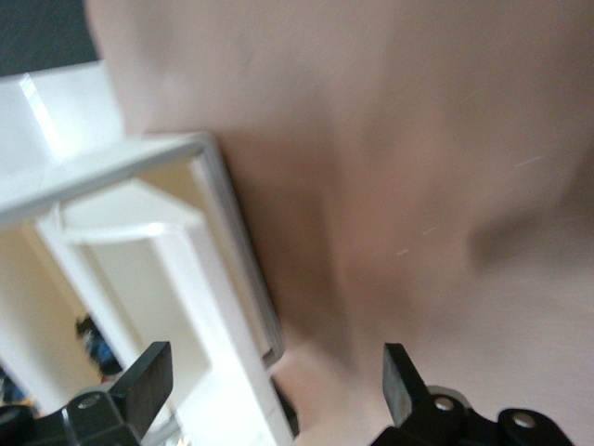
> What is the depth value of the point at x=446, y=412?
10.1 cm.
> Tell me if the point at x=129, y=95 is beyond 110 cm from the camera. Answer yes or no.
No.
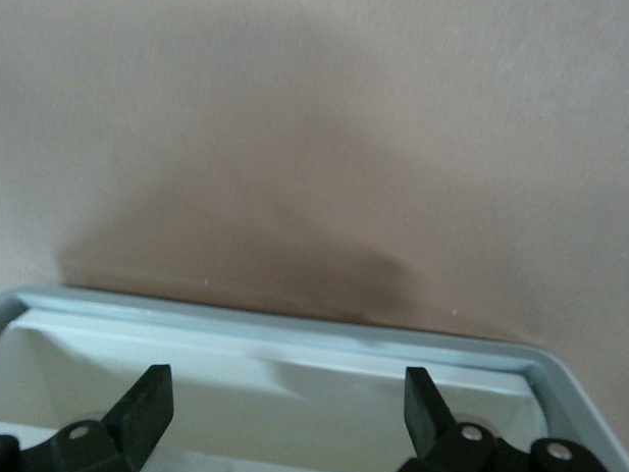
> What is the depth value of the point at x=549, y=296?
17.7 cm.
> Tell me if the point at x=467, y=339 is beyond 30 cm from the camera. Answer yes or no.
No.
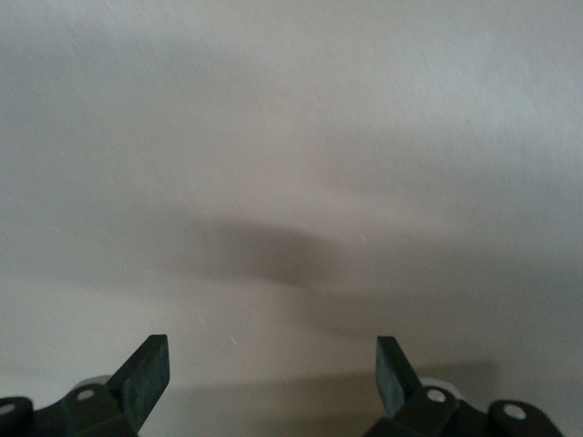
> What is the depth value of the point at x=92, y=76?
17.6 cm.
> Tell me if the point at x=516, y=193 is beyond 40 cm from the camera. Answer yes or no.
No.
